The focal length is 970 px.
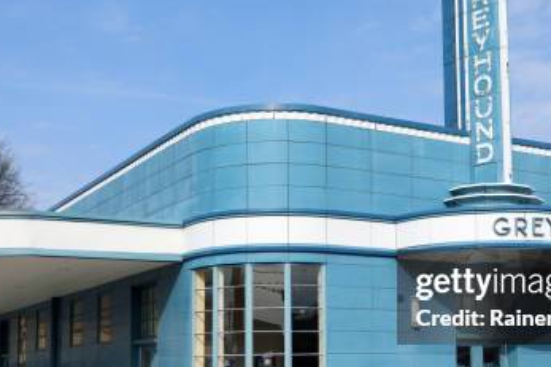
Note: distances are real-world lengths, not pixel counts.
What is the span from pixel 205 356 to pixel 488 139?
7242 mm

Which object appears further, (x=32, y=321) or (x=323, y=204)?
(x=32, y=321)

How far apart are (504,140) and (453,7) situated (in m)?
3.30

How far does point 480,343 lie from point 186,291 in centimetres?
625

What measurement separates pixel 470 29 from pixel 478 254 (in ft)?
15.4

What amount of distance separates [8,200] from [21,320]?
19.8 meters

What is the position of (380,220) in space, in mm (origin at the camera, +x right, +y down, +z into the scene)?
(2112, 736, 19543)

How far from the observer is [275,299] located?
60.9 ft

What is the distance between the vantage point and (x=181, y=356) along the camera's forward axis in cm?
1951

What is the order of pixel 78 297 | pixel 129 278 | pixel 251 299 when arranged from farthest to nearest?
pixel 78 297, pixel 129 278, pixel 251 299

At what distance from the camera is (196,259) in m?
19.5

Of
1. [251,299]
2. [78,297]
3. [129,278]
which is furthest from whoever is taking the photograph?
[78,297]

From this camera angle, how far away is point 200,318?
1928cm

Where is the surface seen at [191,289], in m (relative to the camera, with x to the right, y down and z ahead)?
(-1.67, 2.11, 19.39)

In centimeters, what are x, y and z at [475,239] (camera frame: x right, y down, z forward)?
(381, 106, 1839)

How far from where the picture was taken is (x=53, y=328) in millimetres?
28030

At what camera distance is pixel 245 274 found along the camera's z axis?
18.6m

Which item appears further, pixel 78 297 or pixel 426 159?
pixel 78 297

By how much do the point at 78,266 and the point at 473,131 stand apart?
29.0ft

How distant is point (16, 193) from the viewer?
52.4m

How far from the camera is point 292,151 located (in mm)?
18847

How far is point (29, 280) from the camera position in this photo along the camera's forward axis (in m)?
23.4

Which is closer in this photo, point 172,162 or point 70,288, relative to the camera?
point 172,162
